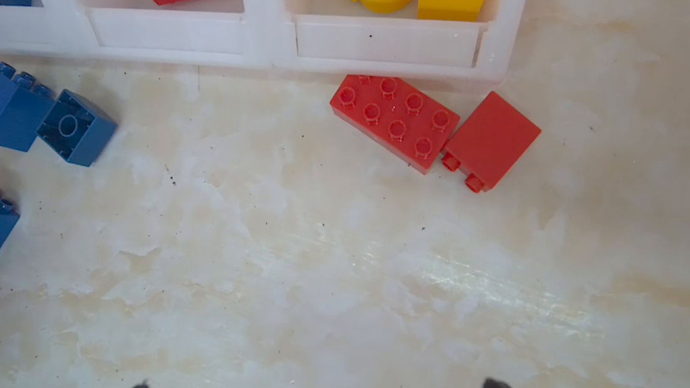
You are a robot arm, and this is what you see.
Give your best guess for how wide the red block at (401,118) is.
Looks like 3.3 cm.
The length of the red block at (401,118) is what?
6.3 cm end to end.
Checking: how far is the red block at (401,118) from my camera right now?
It's about 22.8 cm away.
